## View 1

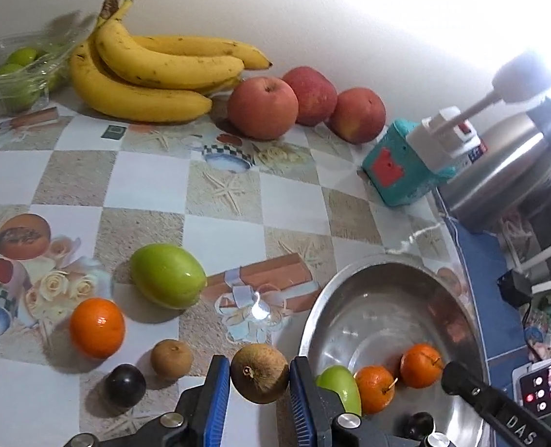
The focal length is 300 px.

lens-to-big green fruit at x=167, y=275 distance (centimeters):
16.6
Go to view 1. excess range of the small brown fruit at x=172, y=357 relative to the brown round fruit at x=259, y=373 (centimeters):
4.8
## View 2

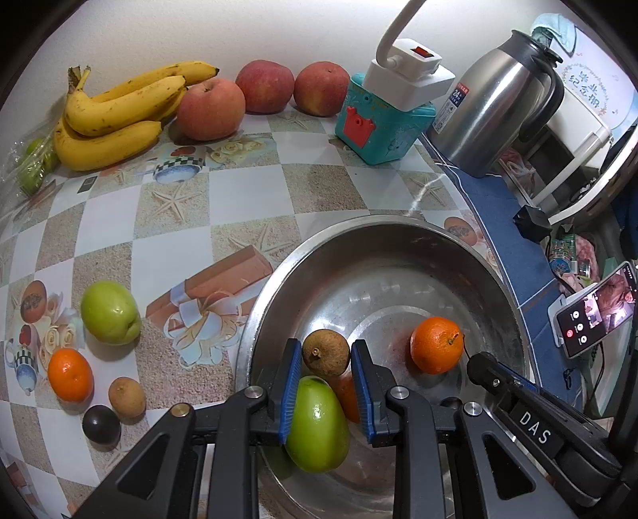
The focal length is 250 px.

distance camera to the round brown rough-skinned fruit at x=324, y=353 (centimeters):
11.7
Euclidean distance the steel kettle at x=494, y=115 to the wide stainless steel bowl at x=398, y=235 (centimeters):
27.9
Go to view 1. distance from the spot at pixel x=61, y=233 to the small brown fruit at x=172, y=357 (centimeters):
12.9
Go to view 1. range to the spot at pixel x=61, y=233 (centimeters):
18.3
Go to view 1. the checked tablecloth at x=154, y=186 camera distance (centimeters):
23.3
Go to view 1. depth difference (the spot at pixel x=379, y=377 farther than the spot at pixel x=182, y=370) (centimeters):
3.5
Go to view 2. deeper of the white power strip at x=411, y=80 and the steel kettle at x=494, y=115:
steel kettle
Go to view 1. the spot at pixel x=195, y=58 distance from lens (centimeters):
25.9
